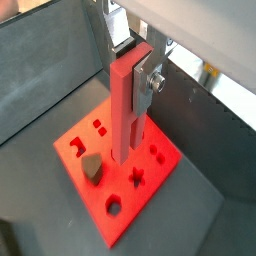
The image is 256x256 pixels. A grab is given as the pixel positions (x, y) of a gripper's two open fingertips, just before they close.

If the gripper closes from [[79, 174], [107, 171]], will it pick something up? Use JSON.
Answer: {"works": true}

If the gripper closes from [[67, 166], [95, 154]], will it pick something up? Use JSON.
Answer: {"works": false, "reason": "slips"}

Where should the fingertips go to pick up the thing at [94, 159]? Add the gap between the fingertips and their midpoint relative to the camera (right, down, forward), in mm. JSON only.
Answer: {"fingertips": [[80, 180], [108, 165]], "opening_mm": 64, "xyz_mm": [-67, 73, 343]}

